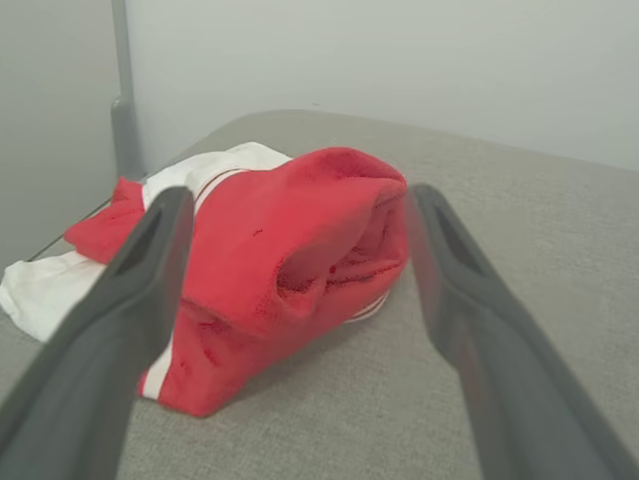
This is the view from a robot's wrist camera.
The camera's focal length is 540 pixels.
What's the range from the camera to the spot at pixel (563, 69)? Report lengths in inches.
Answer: 24.4 in
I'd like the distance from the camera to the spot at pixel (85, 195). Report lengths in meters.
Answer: 0.872 m
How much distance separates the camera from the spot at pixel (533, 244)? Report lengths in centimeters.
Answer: 36.6 cm
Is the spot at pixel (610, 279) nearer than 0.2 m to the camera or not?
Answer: no
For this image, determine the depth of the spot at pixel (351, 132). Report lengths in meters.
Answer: 0.529 m
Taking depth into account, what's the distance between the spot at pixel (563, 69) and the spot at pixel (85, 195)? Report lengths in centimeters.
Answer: 73.4 cm
